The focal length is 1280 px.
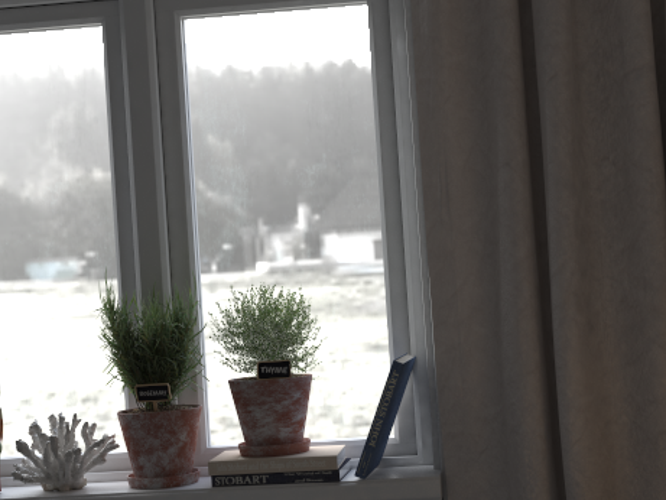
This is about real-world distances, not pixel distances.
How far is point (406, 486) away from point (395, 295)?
0.38 metres

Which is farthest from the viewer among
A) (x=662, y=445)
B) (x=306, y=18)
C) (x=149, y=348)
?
(x=306, y=18)

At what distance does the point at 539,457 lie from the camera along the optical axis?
84.4 inches

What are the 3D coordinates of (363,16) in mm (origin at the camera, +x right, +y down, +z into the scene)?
(59, -449, 2480)

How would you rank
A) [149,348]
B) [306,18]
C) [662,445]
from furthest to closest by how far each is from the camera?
[306,18] > [149,348] > [662,445]

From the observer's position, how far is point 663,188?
2141 mm

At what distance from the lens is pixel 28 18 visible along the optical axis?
2.55 metres

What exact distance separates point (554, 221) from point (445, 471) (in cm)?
48

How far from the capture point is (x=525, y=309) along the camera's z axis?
2.16 metres

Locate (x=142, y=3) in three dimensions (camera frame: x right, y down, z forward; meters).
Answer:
(-0.36, -0.47, 2.49)

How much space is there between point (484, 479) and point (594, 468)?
0.69 ft

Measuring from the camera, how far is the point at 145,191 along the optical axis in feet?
8.13

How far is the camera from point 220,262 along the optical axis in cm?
251

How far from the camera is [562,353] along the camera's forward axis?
2117 mm

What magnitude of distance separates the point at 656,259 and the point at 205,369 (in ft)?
2.96

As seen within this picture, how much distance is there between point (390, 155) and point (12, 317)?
2.67 feet

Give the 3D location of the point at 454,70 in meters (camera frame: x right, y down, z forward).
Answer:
(0.21, -0.31, 2.23)

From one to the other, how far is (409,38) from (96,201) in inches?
27.5

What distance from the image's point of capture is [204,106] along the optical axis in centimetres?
252

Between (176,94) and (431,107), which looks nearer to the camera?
(431,107)

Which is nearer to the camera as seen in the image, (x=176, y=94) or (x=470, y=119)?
(x=470, y=119)

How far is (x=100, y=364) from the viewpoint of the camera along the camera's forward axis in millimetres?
2534
